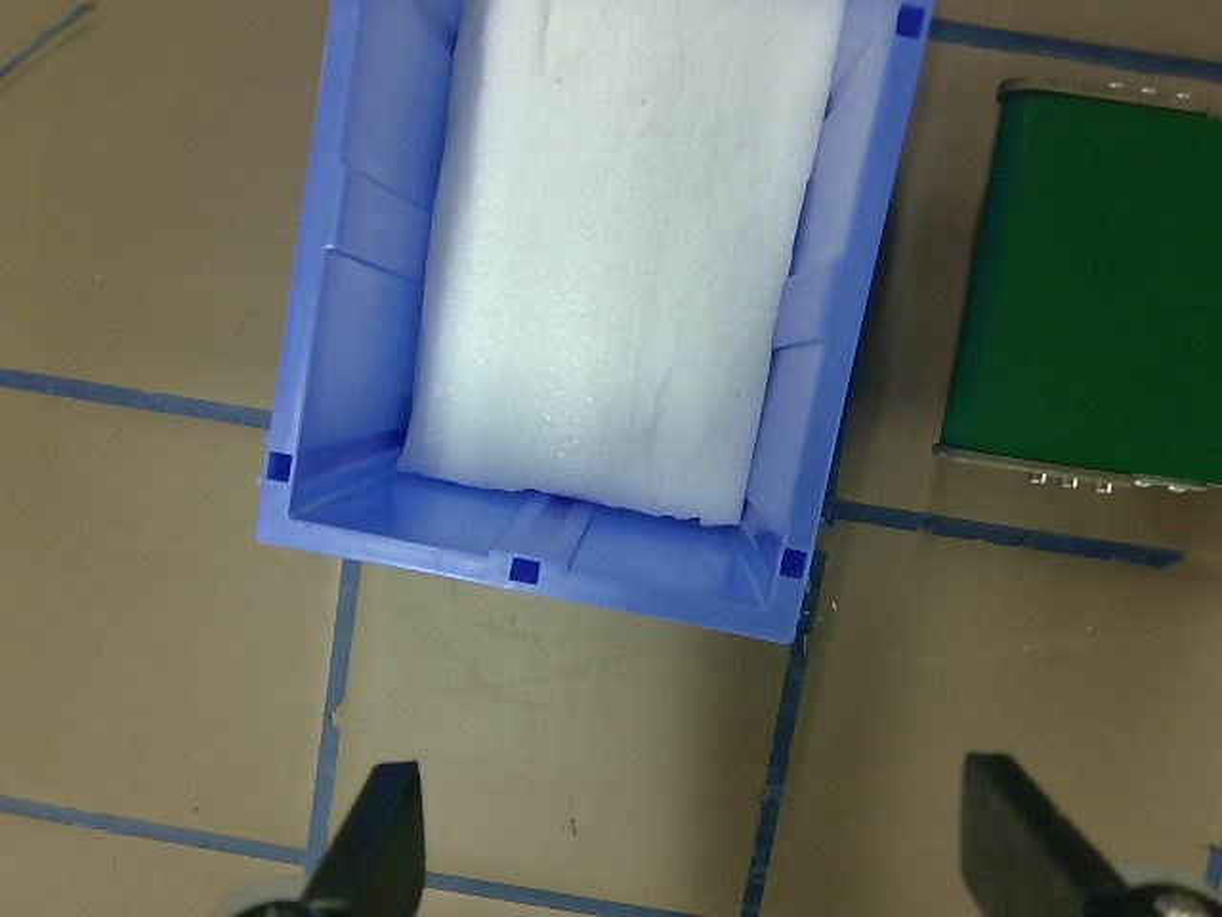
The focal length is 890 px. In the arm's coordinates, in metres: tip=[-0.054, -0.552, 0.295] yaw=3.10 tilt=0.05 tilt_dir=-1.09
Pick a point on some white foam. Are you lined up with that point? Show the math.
White foam: pixel (631, 144)
Spot straight below the gripper: (665, 587)
Offset right in the image: about -0.012 m
Offset up in the image: about 0.187 m
Image right, in the arm's axes = (cos(yaw), sin(yaw)) = (cos(3.10), sin(3.10)) = (-0.999, 0.042)
Image up, in the arm's axes = (-sin(yaw), cos(yaw)) = (-0.042, -0.999)
Move = offset right * image right + offset up * image up = -0.012 * (-0.999, 0.042) + 0.187 * (-0.042, -0.999) = (0.004, -0.187) m
New position = tip + move = (-0.054, -0.552) + (0.004, -0.187) = (-0.050, -0.739) m
Length of the move = sqrt(0.004^2 + (-0.187)^2) = 0.187 m
Lined up (within 0.02 m)? 0.187 >= 0.02, so no
